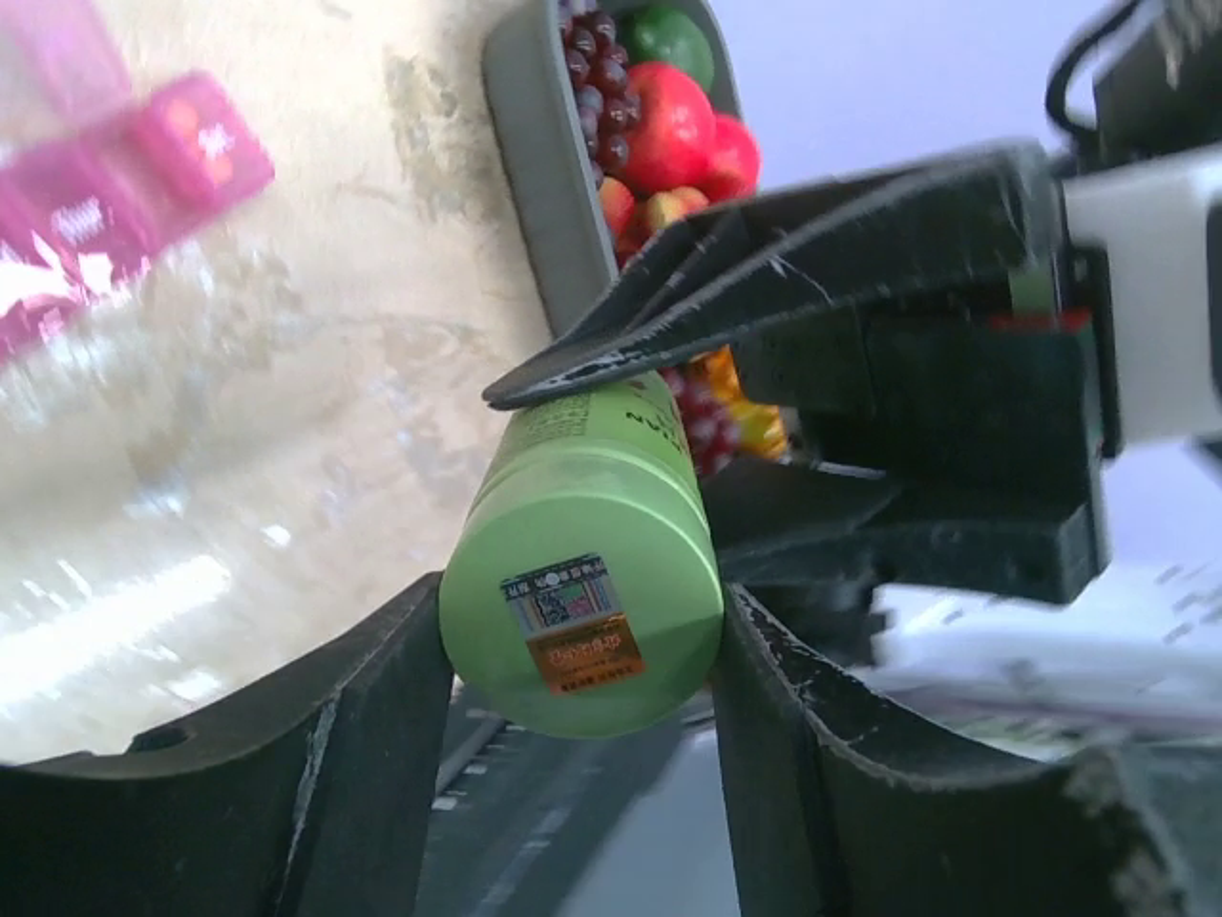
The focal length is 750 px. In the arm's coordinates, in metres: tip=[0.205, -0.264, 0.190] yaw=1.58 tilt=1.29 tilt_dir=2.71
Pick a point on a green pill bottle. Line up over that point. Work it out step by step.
Green pill bottle: at (583, 610)
Spot straight below the gripper: (144, 599)
Offset right in the image: about -0.017 m, ignoring height (the point only appears right of the landing spot because of the viewpoint)
Offset up in the image: about -0.005 m
Image right, in the arm's axes = (cos(yaw), sin(yaw)) = (cos(1.58), sin(1.58)) = (-0.009, 1.000)
Image up, in the arm's axes = (-sin(yaw), cos(yaw)) = (-1.000, -0.009)
Move = offset right * image right + offset up * image up = -0.017 * (-0.009, 1.000) + (-0.005) * (-1.000, -0.009) = (0.005, -0.017) m
New position = tip + move = (0.205, -0.264) + (0.005, -0.017) = (0.210, -0.281) m
Length of the move = sqrt(0.005^2 + (-0.017)^2) = 0.018 m
Already lined up (within 0.02 m)? 0.018 < 0.02, so yes
